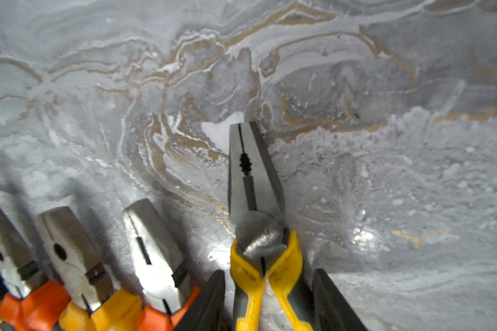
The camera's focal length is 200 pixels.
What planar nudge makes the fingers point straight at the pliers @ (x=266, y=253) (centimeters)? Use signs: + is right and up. -0.2, 2.1
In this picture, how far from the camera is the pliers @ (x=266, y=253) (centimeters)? 8.4
